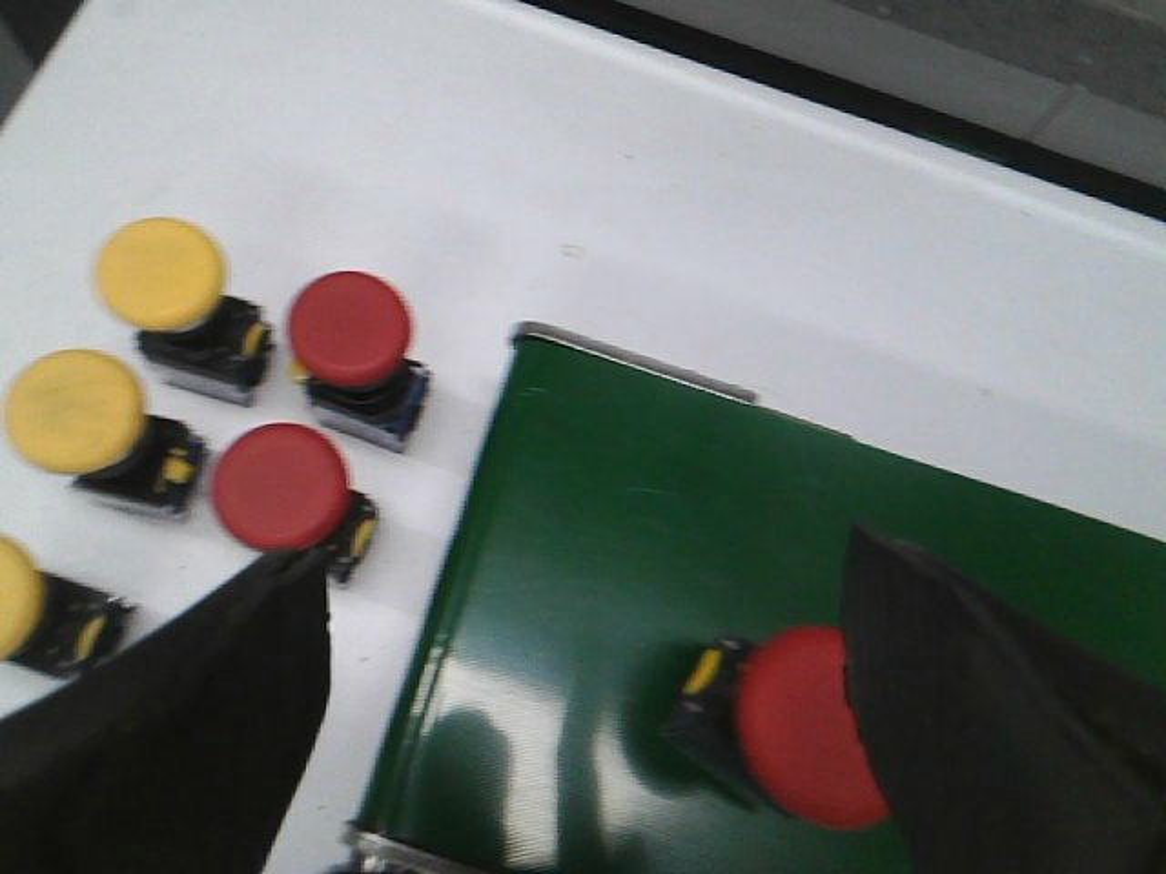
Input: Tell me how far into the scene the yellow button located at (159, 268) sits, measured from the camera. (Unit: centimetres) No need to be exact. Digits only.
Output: 27
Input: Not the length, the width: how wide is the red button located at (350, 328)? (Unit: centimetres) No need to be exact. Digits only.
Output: 4
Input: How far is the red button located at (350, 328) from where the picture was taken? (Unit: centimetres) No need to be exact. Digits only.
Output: 27
